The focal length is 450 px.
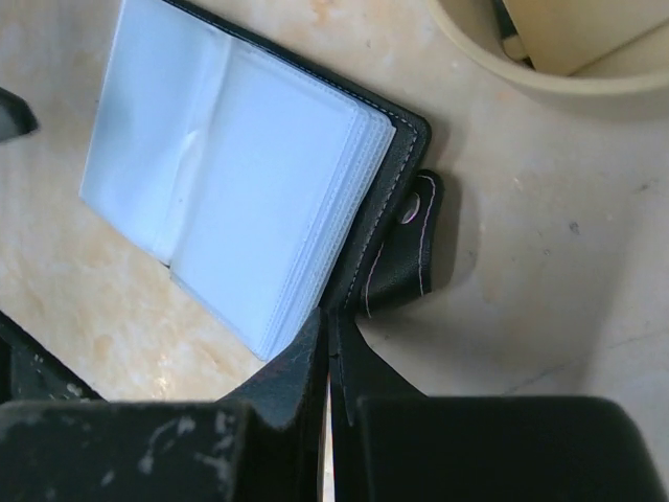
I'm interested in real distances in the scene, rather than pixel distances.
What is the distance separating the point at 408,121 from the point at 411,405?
10.7cm

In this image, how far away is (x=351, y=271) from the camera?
13.9 cm

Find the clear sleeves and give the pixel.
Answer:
[214,177]

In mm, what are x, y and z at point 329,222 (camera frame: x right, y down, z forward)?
(-1, -9, 139)

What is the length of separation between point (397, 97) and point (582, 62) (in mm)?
51

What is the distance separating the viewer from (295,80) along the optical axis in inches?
5.55

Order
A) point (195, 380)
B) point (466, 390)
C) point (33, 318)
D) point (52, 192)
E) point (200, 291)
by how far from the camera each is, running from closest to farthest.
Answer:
point (466, 390) < point (200, 291) < point (195, 380) < point (52, 192) < point (33, 318)

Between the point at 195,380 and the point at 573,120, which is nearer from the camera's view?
the point at 573,120

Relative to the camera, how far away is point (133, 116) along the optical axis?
190mm

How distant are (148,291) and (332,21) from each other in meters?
0.149

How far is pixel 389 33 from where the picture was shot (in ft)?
0.443

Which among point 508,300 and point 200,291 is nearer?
point 508,300

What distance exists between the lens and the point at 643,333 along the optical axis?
10.5cm

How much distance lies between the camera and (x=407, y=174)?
127mm

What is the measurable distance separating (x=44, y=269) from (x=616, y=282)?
12.01 inches

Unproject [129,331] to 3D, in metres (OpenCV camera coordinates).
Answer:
(-0.106, 0.041, 0.234)

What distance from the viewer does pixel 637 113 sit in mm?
102

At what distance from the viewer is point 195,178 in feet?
0.566
